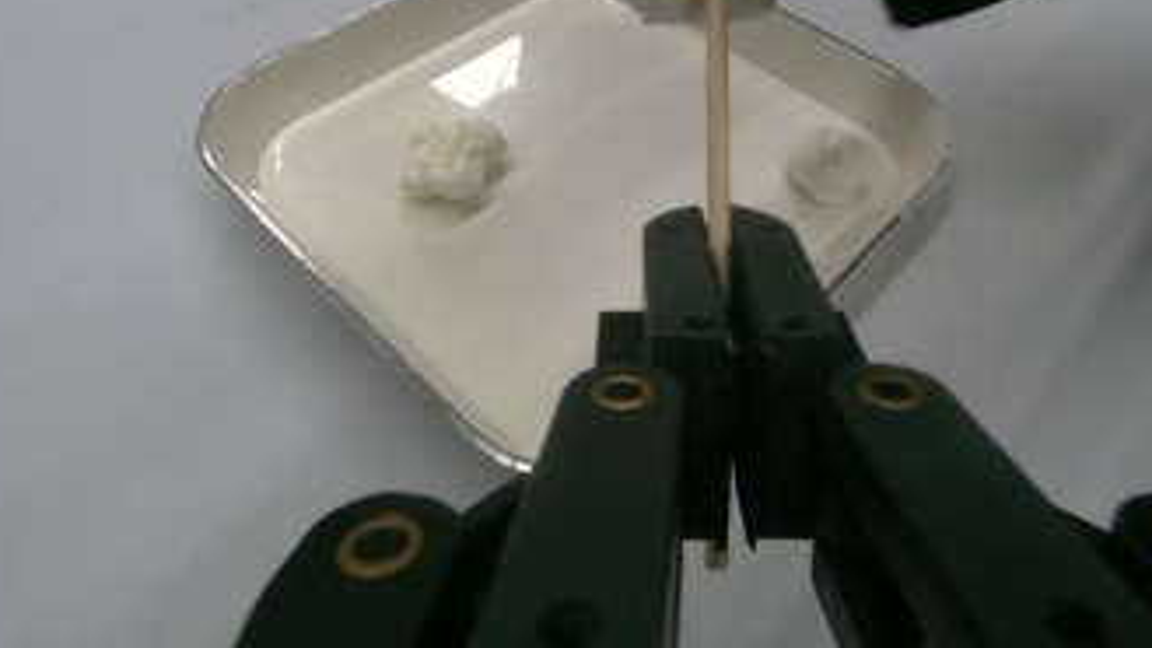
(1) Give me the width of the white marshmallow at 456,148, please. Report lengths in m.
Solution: 0.022m.
